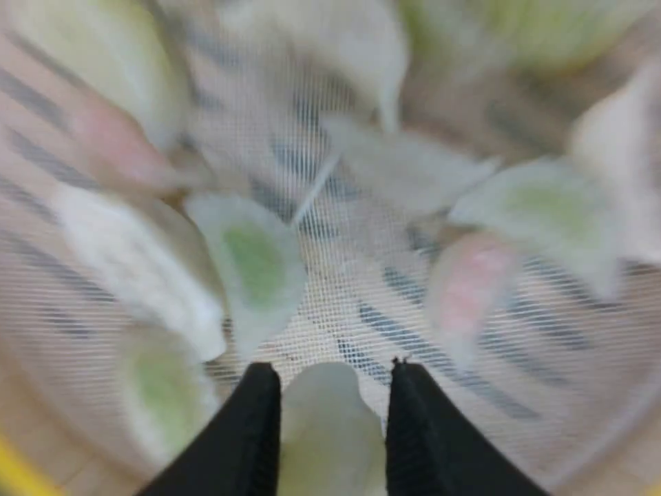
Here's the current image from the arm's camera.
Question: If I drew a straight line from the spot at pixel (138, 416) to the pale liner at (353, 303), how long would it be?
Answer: 7 cm

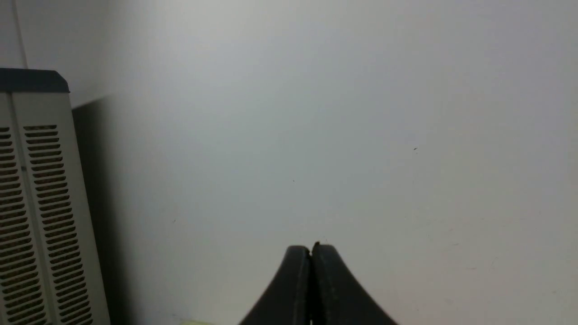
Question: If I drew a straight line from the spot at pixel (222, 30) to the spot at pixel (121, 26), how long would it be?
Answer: 18 cm

